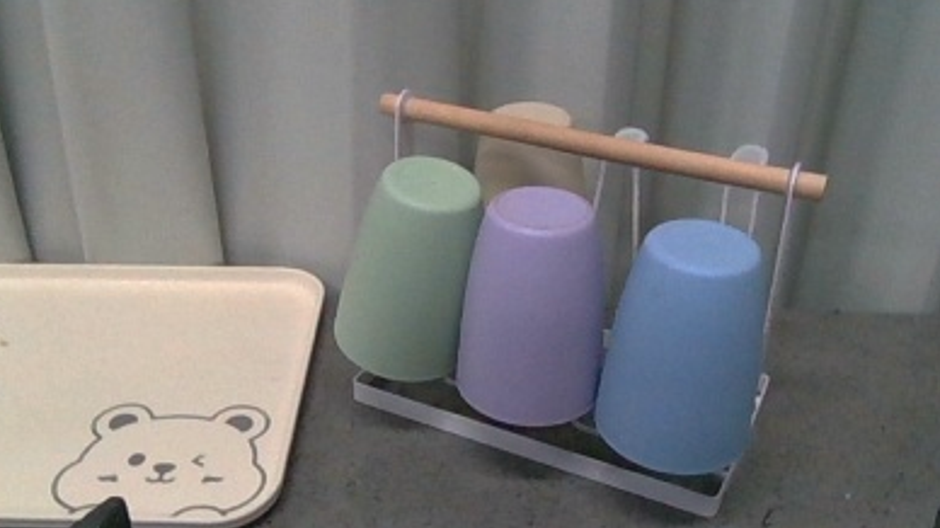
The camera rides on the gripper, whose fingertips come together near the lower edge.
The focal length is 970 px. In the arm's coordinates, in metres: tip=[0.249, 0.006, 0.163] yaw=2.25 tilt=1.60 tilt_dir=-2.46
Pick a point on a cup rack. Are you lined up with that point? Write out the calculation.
Cup rack: pixel (602, 146)
Where the gripper would land if lowered straight down: below the picture
Offset right in the picture ≈ 0.078 m
Offset up in the picture ≈ 0.421 m
Picture right, in the arm's axes = (cos(yaw), sin(yaw)) = (cos(2.25), sin(2.25)) = (-0.628, 0.778)
Picture up, in the arm's axes = (-sin(yaw), cos(yaw)) = (-0.778, -0.628)
Move = offset right × picture right + offset up × picture up = 0.078 × (-0.628, 0.778) + 0.421 × (-0.778, -0.628) = (-0.377, -0.204) m
Goal = tip + move = (0.249, 0.006) + (-0.377, -0.204) = (-0.128, -0.198) m
Distance to move = √((-0.377)² + (-0.204)²) = 0.429 m
Lined up (within 0.02 m)? 0.429 ≥ 0.02, so no
